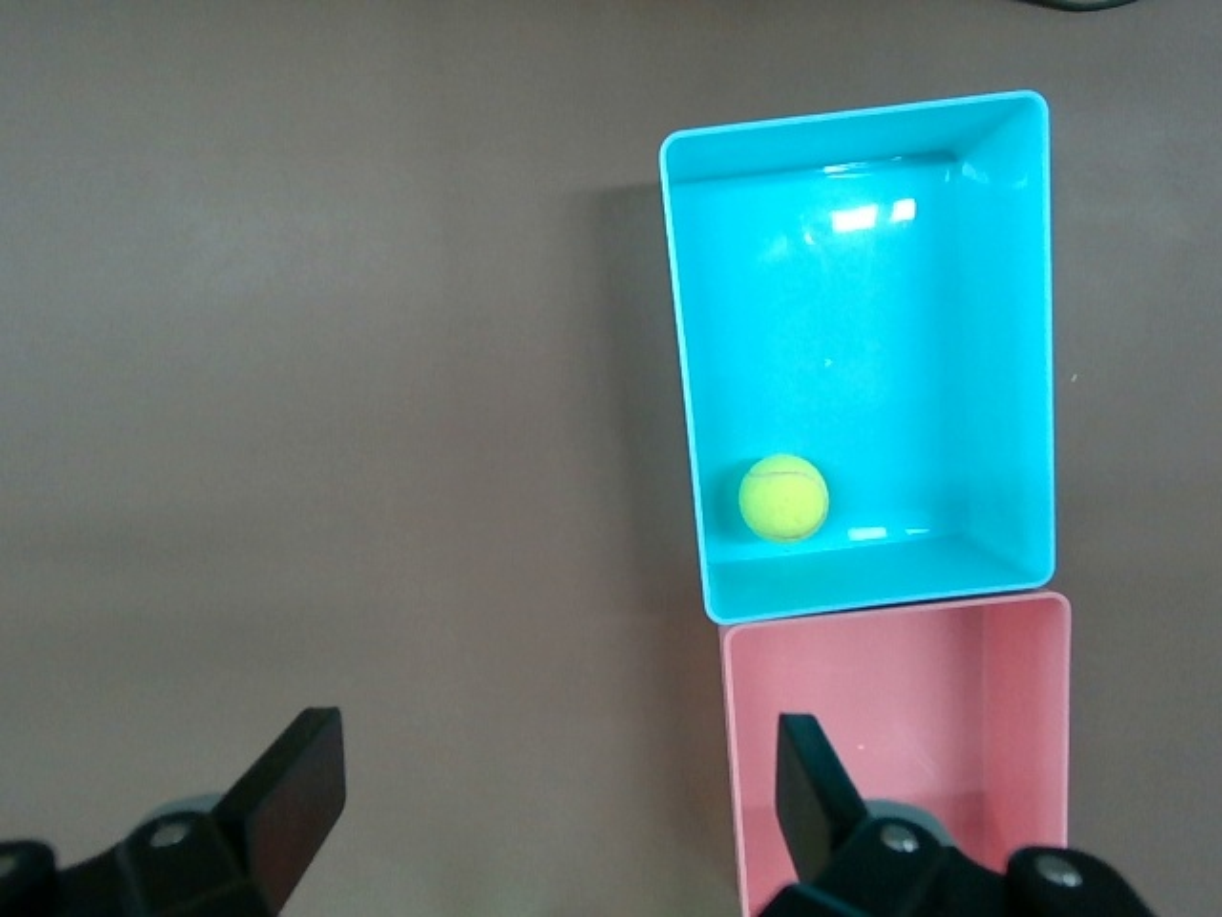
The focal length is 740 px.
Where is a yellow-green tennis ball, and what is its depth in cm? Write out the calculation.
Position in the image: (783, 495)
Endpoints: (739, 498), (827, 498)
Size in pixels = 827 - 739 = 88 px
True size ≈ 6.2 cm
Depth = focal length · true size / size in pixels = 740 · 6.2 / 88 = 52.1 cm
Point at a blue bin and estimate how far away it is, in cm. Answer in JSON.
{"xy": [863, 253], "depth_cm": 55.8}
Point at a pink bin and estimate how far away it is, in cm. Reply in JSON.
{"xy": [940, 702], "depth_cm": 61.0}
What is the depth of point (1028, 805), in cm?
56.8
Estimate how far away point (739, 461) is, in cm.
58.4
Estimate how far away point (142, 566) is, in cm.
59.3
